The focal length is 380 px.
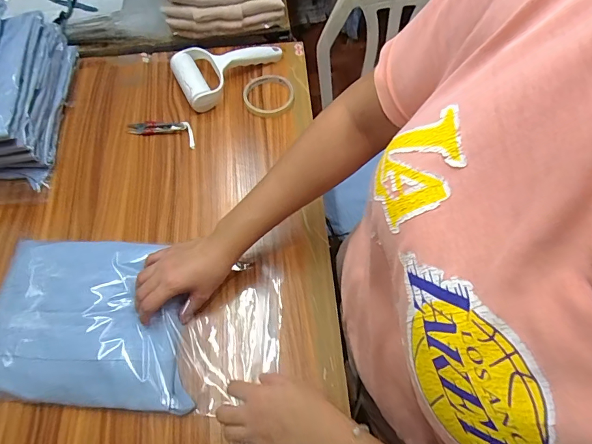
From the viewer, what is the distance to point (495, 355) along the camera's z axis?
0.183 m

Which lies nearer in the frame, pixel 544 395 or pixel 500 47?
pixel 544 395

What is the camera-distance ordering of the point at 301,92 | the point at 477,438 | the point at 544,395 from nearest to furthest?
the point at 544,395 → the point at 477,438 → the point at 301,92

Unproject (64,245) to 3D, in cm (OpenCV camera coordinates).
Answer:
(-32.0, 3.3, 50.5)

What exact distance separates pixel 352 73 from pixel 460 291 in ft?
7.061

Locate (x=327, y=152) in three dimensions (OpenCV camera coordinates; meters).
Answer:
(0.032, -0.074, 0.410)

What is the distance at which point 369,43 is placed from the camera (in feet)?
3.474

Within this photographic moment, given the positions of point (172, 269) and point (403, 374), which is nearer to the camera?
point (403, 374)

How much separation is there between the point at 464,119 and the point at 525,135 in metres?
0.031

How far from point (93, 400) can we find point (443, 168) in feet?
1.467

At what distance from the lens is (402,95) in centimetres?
32.8

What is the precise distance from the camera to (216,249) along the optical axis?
0.453 meters

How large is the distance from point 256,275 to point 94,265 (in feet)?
0.704

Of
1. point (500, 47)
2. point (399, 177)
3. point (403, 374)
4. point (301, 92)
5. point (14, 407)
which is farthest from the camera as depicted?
point (301, 92)

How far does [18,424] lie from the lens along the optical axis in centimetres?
42.3

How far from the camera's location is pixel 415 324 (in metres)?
0.224

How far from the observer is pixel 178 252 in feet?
1.511

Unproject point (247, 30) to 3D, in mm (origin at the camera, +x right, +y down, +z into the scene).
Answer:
(-90, -351, 701)

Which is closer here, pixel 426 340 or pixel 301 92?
pixel 426 340

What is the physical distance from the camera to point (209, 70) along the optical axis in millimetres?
705

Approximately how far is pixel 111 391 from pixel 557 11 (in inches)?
19.89

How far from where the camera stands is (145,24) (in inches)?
27.10

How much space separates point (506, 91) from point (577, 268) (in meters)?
0.087
